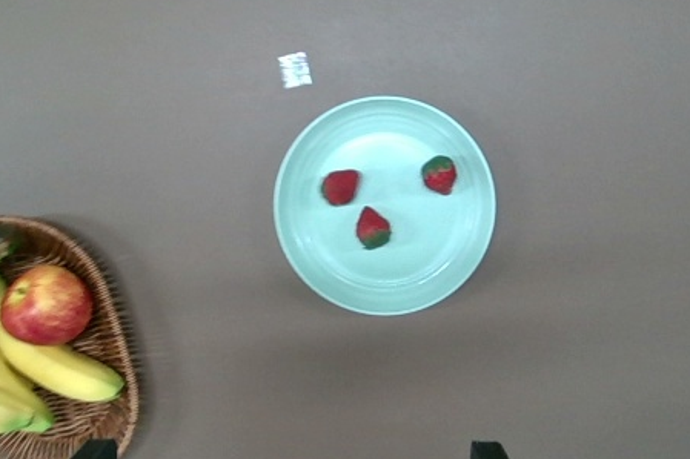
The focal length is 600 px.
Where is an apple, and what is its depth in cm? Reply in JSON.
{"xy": [46, 301], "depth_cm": 53.7}
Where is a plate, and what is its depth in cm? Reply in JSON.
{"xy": [374, 281], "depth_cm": 55.9}
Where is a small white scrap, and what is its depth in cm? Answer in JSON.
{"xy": [292, 72], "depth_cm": 54.8}
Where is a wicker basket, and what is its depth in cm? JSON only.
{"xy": [69, 433], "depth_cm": 61.7}
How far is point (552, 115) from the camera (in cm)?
53.3
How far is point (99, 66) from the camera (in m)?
0.56
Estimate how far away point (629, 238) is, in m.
0.54
